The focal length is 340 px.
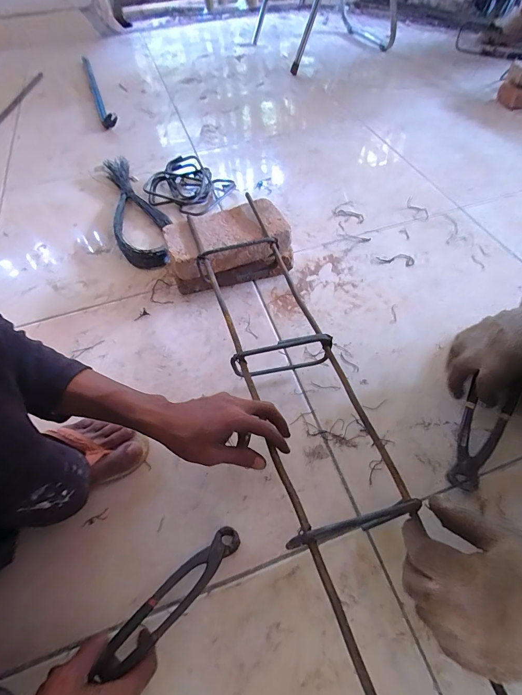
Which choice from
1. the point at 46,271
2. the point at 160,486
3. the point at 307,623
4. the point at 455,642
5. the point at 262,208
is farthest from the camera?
the point at 46,271

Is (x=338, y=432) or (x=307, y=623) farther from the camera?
(x=338, y=432)

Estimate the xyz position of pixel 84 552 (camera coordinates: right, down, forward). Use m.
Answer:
(-0.207, 0.246, 0.407)

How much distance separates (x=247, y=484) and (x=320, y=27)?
1.70 metres

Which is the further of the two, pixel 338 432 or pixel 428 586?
pixel 338 432

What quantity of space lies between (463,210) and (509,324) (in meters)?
0.44

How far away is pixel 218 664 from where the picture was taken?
33.6 centimetres

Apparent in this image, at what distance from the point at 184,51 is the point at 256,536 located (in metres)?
1.54

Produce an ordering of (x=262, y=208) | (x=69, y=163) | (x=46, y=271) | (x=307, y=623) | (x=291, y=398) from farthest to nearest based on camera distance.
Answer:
(x=69, y=163)
(x=46, y=271)
(x=262, y=208)
(x=291, y=398)
(x=307, y=623)

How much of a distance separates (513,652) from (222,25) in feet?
6.07

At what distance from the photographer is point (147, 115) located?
3.373ft

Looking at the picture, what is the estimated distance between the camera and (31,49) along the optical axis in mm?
1233

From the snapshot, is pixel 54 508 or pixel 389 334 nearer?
pixel 54 508

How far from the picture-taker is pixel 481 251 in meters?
0.65

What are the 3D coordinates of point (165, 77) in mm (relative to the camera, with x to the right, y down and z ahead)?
(-300, -866, 1131)

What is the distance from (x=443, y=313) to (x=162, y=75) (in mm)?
1185

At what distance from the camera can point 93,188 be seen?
2.751ft

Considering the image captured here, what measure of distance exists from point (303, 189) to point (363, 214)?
177mm

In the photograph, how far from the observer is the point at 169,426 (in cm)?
34.2

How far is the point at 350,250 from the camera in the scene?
2.243 ft

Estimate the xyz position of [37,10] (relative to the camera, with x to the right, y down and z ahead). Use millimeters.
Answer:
(-738, -1124, 1211)

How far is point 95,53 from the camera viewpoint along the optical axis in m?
1.24

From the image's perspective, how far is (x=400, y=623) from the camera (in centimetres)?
33.9
